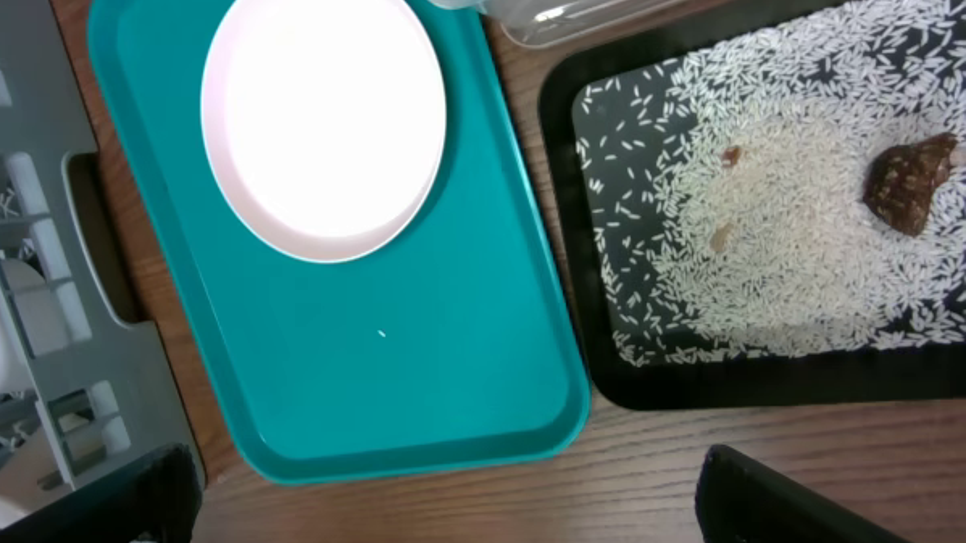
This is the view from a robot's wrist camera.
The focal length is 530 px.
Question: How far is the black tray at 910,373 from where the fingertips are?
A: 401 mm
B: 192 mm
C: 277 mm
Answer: C

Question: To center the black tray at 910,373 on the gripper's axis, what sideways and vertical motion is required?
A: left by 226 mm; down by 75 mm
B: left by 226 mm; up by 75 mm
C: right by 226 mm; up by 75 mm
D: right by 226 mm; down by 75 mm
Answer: D

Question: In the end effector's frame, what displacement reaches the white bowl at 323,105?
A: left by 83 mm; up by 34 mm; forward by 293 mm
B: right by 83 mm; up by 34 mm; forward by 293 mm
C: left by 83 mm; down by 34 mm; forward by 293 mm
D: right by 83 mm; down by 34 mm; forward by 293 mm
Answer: A

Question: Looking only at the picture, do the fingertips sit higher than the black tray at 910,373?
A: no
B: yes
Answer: A

